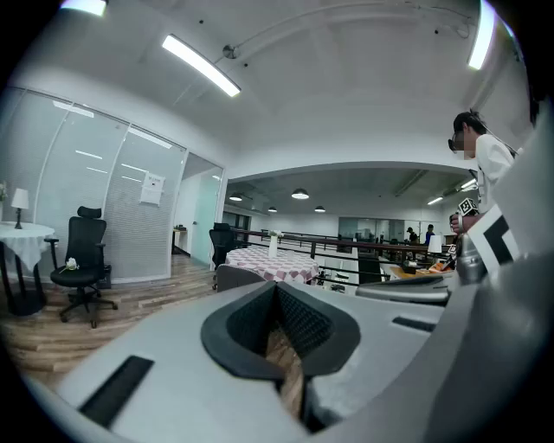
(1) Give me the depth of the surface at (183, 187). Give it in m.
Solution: Approximately 3.8m
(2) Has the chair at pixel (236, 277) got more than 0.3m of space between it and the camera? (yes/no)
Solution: Yes
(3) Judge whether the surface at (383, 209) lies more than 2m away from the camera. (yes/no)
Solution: Yes
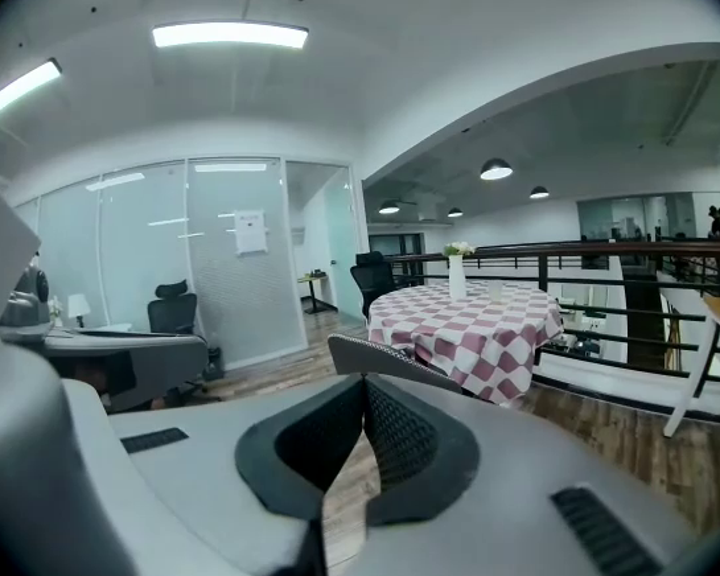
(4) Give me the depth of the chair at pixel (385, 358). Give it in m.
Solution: Approximately 0.5m
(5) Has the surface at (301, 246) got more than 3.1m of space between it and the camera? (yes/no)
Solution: Yes
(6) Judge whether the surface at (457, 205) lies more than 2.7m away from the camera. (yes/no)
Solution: Yes
